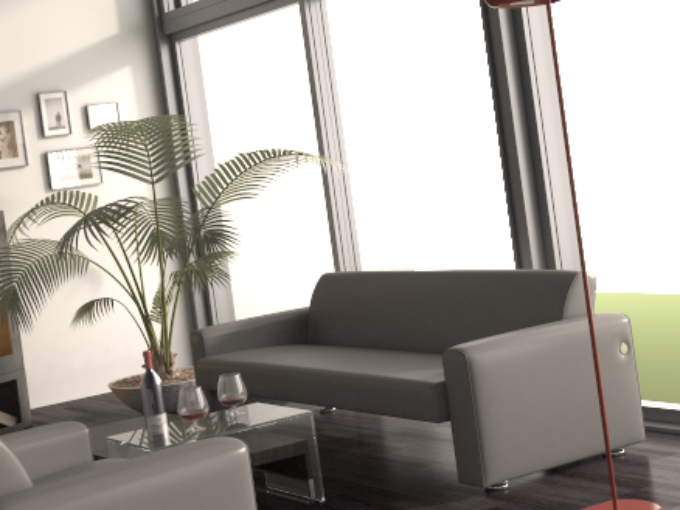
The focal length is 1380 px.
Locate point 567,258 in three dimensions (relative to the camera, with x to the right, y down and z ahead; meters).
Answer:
(1.01, 0.01, 6.39)

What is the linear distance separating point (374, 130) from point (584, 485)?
5106mm

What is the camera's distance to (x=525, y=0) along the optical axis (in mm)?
4570

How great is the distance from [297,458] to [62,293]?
11.9 ft

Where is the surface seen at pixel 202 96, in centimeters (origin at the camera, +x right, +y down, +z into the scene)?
(-90, -104, 896)

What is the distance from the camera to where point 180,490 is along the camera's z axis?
369 centimetres

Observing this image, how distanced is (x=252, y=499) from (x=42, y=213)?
4.09 m

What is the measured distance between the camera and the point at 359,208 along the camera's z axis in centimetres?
977

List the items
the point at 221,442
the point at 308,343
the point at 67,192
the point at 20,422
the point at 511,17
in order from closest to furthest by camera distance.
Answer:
1. the point at 221,442
2. the point at 511,17
3. the point at 308,343
4. the point at 20,422
5. the point at 67,192

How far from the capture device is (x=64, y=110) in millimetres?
8482

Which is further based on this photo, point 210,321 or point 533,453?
point 210,321

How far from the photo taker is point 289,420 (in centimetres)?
534

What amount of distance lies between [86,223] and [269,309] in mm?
2577

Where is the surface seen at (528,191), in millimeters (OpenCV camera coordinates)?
(831, -287, 6267)

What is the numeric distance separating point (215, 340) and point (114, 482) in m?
3.13

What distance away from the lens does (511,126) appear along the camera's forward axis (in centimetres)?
624

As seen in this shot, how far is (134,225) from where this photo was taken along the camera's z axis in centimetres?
851

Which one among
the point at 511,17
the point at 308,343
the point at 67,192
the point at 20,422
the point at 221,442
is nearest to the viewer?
the point at 221,442

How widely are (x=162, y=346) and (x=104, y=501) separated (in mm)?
4220

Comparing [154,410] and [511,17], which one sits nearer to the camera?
[154,410]

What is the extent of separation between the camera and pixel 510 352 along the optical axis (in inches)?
203

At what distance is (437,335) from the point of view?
6.11m
